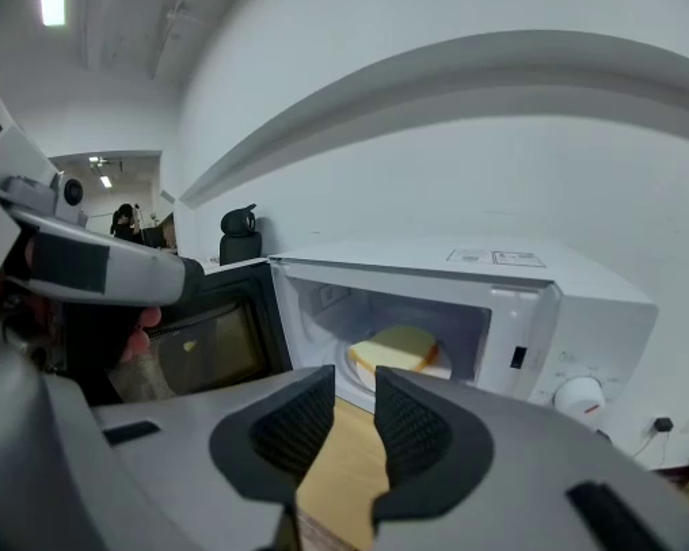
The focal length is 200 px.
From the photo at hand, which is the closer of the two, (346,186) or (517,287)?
(517,287)

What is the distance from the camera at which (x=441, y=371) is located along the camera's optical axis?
0.287 metres

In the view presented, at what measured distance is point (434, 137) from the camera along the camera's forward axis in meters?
0.521

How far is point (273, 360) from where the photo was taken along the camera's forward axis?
1.120ft

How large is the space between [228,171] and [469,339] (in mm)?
1742

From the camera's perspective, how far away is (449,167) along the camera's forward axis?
0.520 meters

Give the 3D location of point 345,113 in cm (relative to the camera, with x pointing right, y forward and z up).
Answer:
(-0.3, 68.1, 64.1)

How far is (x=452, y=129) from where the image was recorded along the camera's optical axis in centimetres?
48.3

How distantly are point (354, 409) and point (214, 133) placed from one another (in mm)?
1667

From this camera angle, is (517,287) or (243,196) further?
(243,196)

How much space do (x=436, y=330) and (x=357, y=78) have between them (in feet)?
2.486

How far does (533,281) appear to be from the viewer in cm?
12.3

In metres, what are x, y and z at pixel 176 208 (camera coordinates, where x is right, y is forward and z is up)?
(-2.048, 2.048, 0.794)

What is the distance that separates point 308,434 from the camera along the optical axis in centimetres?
8.6

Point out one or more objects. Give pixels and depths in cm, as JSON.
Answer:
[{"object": "food", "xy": [391, 350], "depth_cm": 32.8}]

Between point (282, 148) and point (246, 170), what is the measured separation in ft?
1.330

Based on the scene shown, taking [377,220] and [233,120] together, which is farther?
[233,120]

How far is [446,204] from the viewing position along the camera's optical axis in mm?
553
